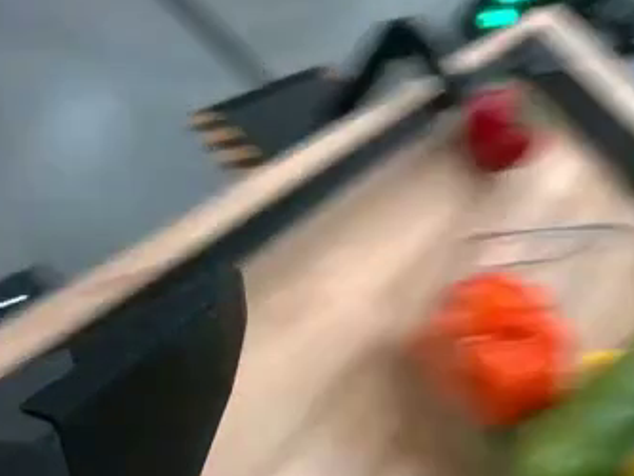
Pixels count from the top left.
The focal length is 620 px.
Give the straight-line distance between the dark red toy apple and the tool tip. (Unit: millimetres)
The dark red toy apple lies roughly 387 millimetres from the fingertips.
